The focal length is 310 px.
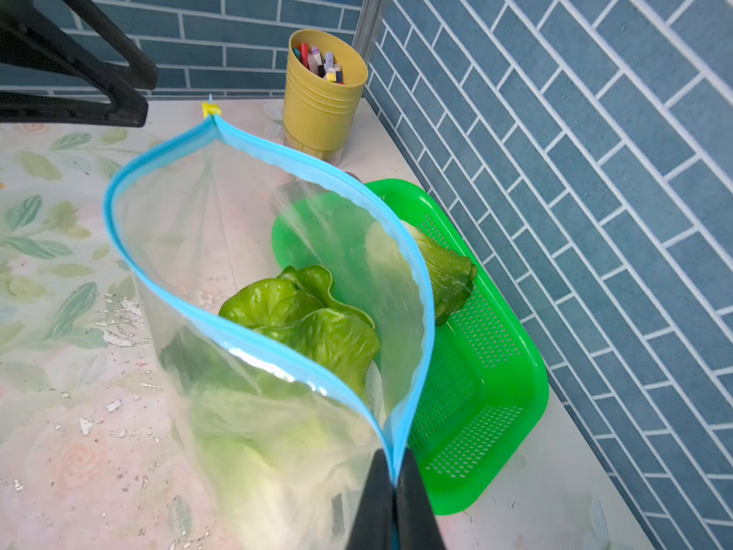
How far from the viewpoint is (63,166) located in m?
0.43

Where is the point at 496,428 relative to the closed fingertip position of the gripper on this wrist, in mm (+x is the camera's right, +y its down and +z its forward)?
(166, 136, 298)

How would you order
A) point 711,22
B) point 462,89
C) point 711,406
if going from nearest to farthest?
point 711,22 < point 711,406 < point 462,89

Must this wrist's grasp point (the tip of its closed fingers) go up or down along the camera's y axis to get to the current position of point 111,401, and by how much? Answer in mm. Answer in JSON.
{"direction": "down", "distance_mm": 68}

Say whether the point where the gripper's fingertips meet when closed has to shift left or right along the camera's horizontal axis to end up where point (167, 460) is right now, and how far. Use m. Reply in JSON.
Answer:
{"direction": "left", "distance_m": 0.209}

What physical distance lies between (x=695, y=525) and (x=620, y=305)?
12.05 inches

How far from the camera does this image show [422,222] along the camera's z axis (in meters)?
0.51

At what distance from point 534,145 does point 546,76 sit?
3.43 inches

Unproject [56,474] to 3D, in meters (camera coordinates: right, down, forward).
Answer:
(-0.282, 0.170, 0.295)

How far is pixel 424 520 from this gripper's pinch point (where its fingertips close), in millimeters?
29

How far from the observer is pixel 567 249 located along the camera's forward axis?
47.4 cm

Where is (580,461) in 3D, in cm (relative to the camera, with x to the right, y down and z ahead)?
(36.3, 29.4, 49.1)

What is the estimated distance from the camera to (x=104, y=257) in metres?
0.39

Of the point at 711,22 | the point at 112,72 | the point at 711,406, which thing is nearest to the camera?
the point at 112,72

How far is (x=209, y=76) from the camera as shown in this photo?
0.60 meters

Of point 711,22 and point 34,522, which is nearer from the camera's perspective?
point 34,522

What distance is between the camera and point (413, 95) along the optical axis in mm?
644

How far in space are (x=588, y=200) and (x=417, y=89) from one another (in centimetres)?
38.9

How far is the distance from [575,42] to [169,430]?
2.184 feet

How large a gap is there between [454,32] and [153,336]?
62.2 cm

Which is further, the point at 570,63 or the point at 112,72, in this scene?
the point at 570,63

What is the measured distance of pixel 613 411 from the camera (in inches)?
18.09

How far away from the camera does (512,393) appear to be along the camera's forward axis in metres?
0.44

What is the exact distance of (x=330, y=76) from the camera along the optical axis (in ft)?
1.57

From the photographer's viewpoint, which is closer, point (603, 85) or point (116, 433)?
point (116, 433)

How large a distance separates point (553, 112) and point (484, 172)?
13.8 centimetres

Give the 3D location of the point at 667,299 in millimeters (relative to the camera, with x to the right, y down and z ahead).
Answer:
(392, 29, 377)
